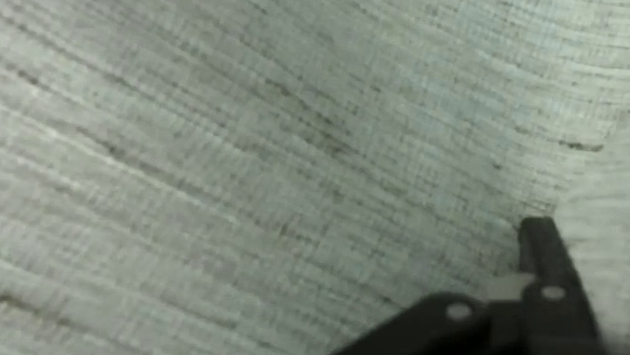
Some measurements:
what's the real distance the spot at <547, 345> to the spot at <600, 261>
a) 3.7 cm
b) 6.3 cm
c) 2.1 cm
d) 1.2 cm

a

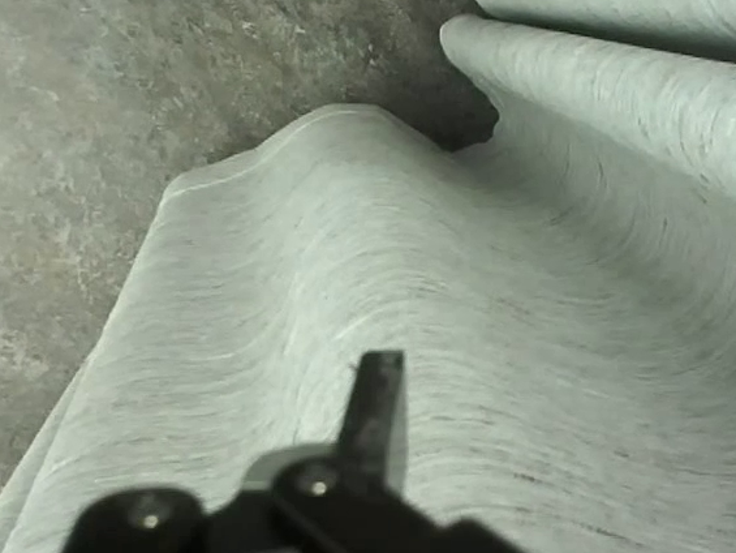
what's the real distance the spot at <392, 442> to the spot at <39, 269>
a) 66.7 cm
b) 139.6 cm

b

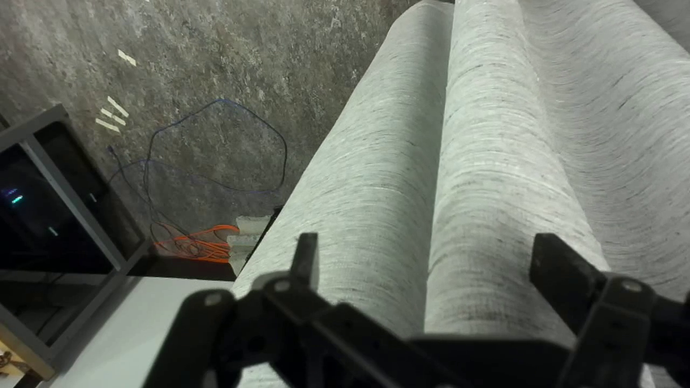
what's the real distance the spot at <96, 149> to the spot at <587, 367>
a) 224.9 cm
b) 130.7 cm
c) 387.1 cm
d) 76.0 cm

a

